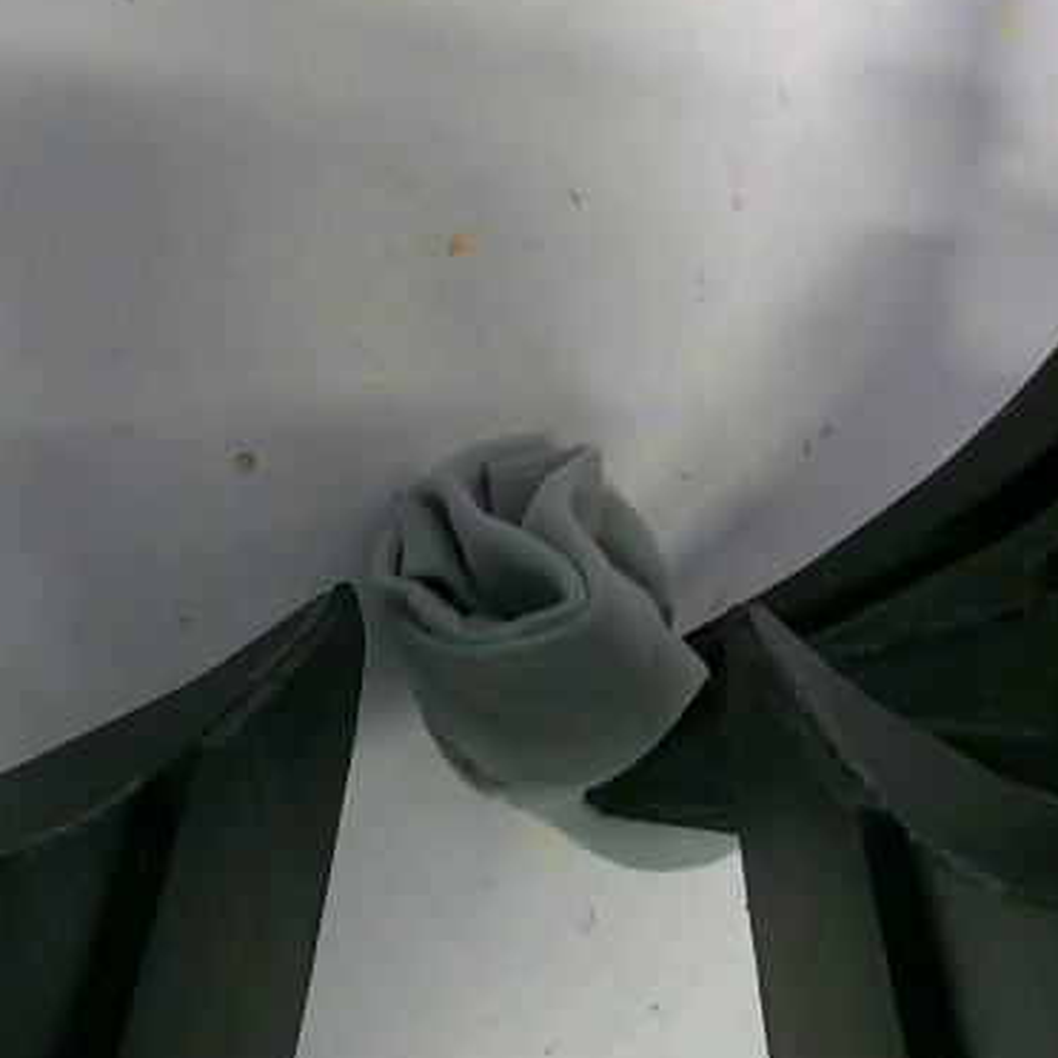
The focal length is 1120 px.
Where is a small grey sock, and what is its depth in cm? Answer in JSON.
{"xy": [517, 571], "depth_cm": 16.0}
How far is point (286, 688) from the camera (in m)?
0.112
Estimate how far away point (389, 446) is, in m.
0.164
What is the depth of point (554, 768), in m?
0.163
